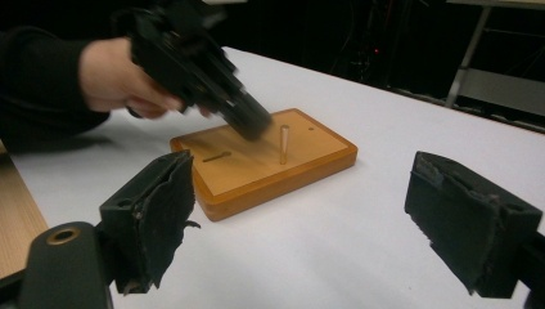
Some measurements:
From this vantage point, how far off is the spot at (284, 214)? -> 24.5 cm.
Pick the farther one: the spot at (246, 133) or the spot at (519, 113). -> The spot at (519, 113).
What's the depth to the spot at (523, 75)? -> 148.1 cm.
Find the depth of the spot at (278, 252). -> 21.2 cm.
